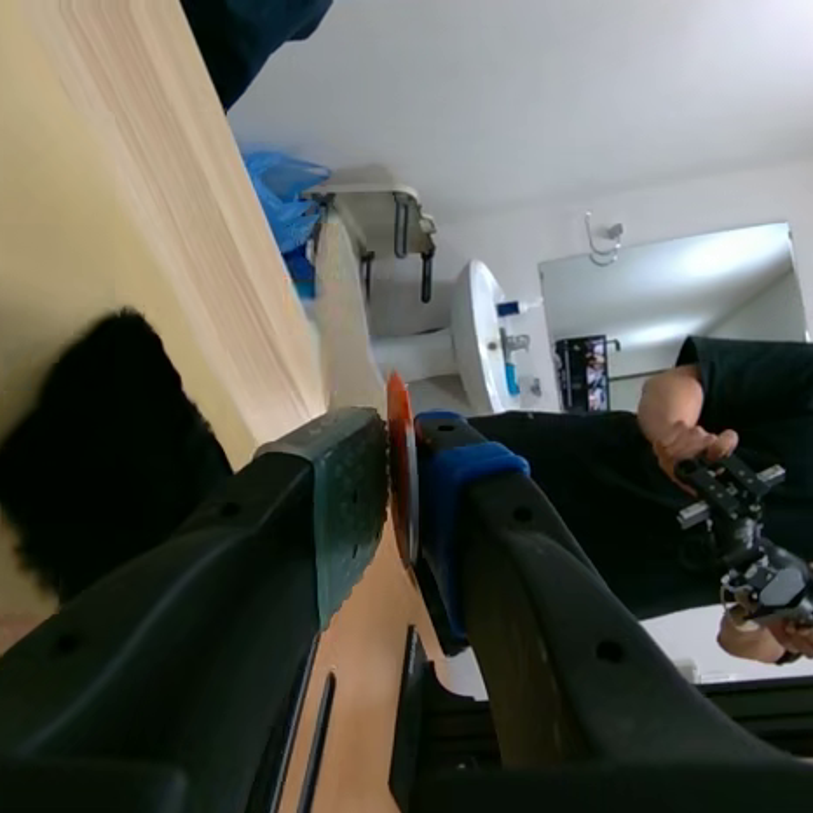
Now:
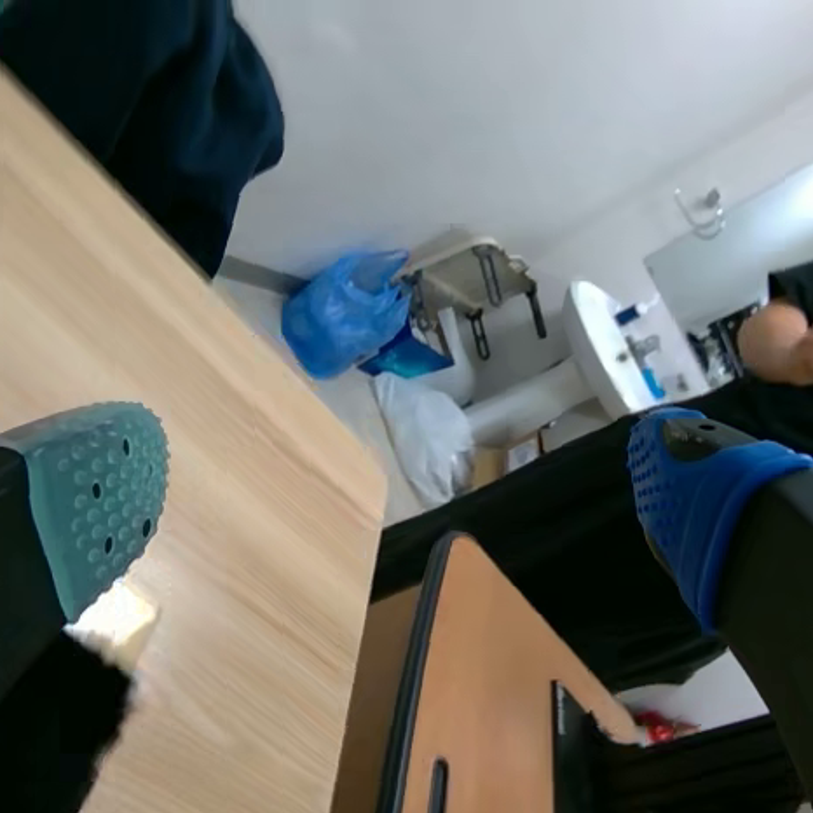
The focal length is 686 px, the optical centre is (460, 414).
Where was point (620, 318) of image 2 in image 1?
[500, 308]
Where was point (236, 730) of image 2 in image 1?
hidden
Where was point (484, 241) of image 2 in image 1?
[405, 190]
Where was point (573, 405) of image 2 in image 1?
[433, 375]
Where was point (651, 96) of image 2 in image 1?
[603, 118]
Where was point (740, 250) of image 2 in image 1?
[620, 284]
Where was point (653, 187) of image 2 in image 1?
[568, 200]
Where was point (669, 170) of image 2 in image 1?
[588, 190]
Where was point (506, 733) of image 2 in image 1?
[374, 661]
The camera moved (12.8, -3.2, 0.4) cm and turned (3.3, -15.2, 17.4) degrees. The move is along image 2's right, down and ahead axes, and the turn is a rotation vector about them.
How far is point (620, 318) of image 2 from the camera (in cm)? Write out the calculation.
Match in image 1: (500, 308)
Lens distortion: small
Corrected for the turn = (500, 308) rotated by (-3.3, 15.2, -17.4) degrees = (656, 308)
Disparity in x = 656 - 620 = 36 px
Pixels from centre = 656 - 460 = 196 px
Depth = (focal length * move right - pixels from centre * move ahead) / disparity = (686 * 12.8 - 196 * 0.4) / 36 = (8780.8 - 78.4) / 36 = 8702.4 / 36 = 241.7 cm
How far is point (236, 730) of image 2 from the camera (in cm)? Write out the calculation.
Match in image 1: hidden, so can't triangulate
Estimated depth ~ 40.1 cm
